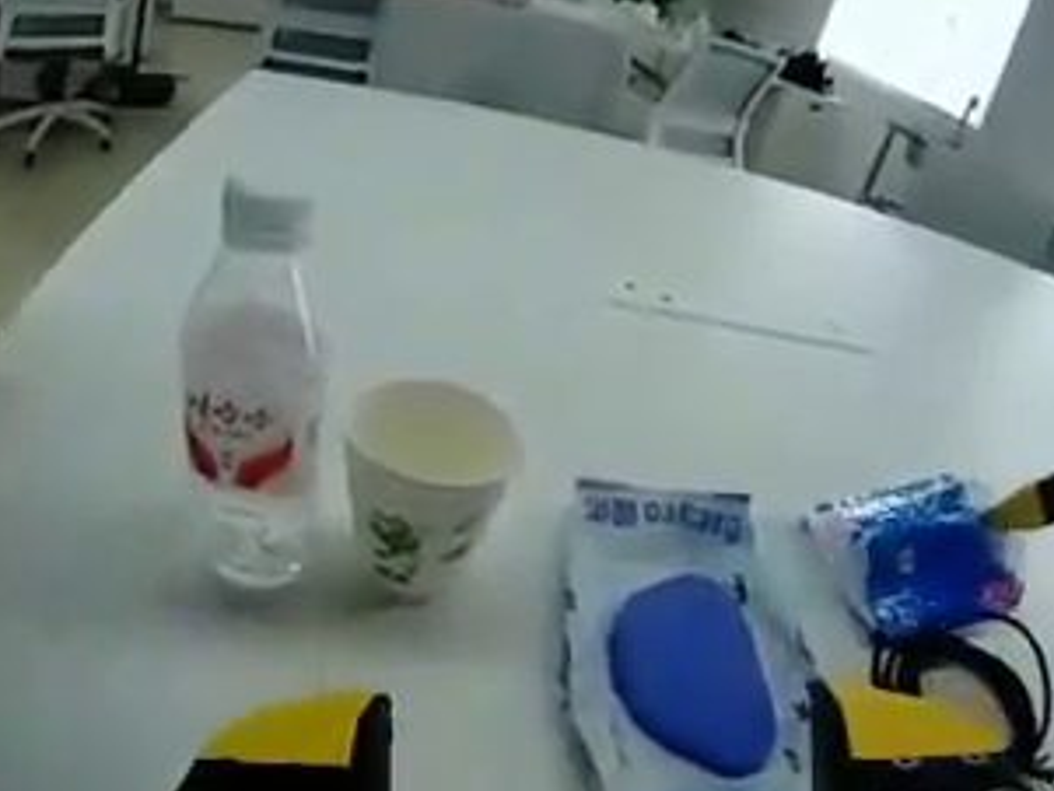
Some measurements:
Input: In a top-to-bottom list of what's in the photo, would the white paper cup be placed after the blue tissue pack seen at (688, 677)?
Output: no
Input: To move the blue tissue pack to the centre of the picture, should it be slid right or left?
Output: left
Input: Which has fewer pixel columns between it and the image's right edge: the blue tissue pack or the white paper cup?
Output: the blue tissue pack
